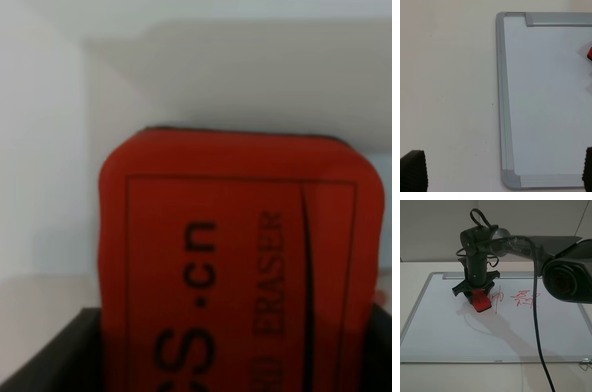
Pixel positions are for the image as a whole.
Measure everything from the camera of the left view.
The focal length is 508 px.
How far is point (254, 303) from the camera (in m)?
0.114
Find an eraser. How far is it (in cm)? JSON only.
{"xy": [239, 267], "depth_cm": 11.3}
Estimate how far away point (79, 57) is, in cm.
13.1
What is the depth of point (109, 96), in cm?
13.4
